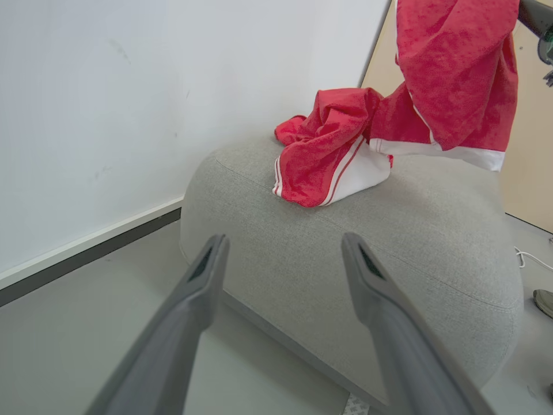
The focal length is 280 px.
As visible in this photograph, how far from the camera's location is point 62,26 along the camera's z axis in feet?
1.320

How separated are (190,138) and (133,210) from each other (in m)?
0.227

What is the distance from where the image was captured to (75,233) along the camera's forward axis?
56.5 centimetres

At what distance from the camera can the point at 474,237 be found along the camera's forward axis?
39.8 cm

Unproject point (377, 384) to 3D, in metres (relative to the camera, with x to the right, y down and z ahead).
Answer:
(0.149, 0.262, 0.397)

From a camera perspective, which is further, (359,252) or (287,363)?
(287,363)

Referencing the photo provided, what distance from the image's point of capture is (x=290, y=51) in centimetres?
90.0

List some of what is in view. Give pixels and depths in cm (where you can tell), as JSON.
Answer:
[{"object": "white hem", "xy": [478, 156]}, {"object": "crumpled garment", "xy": [330, 156], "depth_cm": 39.1}, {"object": "seat", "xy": [439, 253], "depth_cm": 36.2}]

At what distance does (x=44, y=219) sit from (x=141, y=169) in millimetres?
212

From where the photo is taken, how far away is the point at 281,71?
910 millimetres

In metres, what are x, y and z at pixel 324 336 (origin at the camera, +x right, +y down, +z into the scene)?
(0.073, 0.199, 0.420)

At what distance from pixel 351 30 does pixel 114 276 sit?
4.123 feet

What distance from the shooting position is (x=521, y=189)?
1.353 m

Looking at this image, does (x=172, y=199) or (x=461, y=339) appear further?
(x=172, y=199)

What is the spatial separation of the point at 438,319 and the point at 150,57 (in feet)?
2.107

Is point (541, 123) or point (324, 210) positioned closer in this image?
point (324, 210)

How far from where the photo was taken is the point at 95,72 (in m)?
0.469

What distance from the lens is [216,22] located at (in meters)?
0.627
